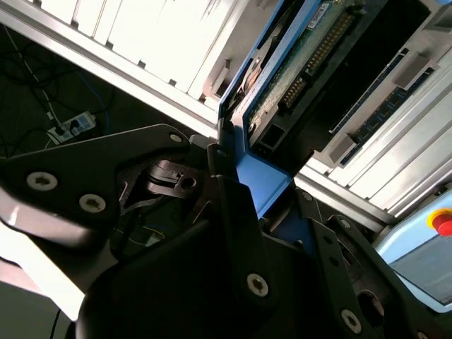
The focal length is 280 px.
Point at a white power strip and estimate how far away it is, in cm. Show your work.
Position in the image: (87, 120)
Opposite edges: (68, 119), (76, 135)
Apparent span = sqrt((76 - 68)^2 + (135 - 119)^2) = 18 px
Actual span ≈ 7.4 cm
Distance from the camera = focal length * actual span / apparent span = 280 * 7.4 / 18 = 115.1 cm
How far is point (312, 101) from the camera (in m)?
0.11
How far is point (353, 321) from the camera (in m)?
0.07
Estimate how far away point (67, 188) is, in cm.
6.8
